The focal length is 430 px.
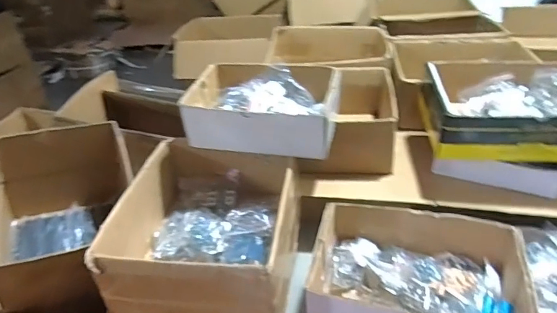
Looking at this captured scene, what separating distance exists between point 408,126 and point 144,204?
0.601m

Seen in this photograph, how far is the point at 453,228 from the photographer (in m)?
0.703

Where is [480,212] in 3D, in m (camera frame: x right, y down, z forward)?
(0.385, 0.106, 0.848)

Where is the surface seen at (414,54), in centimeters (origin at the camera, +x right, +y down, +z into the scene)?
(34.7, -26.2, 111.7)

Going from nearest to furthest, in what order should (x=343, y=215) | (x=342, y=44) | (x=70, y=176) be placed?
1. (x=343, y=215)
2. (x=70, y=176)
3. (x=342, y=44)

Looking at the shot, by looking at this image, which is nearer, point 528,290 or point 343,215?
point 528,290

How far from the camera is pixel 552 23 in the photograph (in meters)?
1.375

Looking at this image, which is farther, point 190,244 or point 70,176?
point 70,176

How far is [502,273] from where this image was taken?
69.9 centimetres

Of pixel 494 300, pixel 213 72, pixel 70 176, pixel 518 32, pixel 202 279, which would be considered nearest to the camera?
pixel 202 279

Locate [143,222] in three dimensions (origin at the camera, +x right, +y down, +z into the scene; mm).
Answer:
(-231, 111, 730)

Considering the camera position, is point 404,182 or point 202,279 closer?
point 202,279

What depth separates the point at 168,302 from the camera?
1.903ft

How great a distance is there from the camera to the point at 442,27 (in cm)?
132.9

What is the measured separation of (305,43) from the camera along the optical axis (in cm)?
123.7

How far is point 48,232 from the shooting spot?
36.68 inches

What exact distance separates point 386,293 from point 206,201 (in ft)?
1.145

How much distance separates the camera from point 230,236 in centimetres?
71.0

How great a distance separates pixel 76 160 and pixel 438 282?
2.489 feet

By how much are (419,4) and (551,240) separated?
45.66 inches

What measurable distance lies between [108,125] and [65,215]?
9.27 inches

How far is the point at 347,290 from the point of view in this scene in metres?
0.695

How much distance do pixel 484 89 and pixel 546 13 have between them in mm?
694
